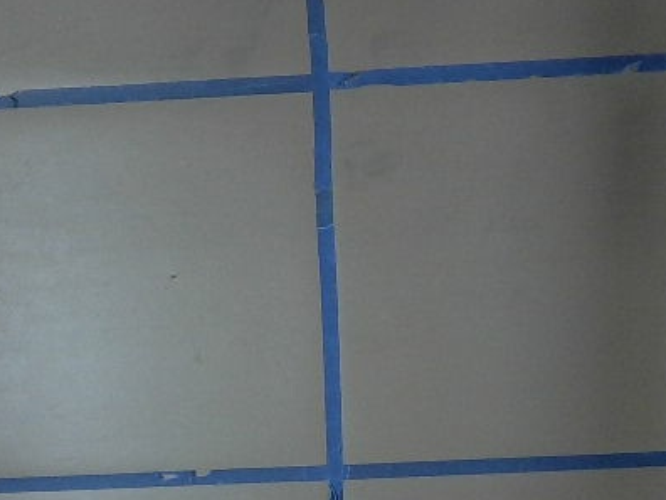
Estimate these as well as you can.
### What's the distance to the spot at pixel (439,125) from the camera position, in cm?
around 46.4 cm

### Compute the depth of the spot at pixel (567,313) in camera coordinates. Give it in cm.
around 48.2 cm

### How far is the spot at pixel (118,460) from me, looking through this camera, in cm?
around 48.7 cm

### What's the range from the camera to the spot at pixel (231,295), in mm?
around 474 mm

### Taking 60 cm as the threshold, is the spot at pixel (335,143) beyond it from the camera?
no

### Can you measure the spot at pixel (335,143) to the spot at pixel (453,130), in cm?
around 6.9 cm

